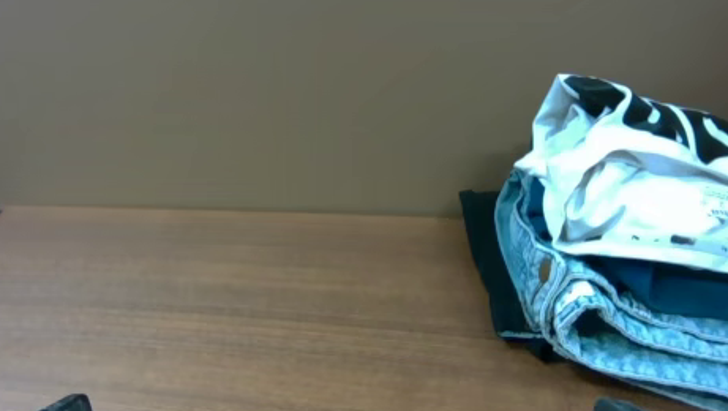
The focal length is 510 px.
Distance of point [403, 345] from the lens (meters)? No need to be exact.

0.41 m.

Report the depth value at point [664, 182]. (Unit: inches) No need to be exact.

14 in.

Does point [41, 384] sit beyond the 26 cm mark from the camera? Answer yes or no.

Yes.

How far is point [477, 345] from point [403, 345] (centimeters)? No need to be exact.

6 cm.

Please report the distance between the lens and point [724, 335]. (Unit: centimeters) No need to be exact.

34 cm.

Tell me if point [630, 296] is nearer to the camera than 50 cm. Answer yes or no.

Yes.

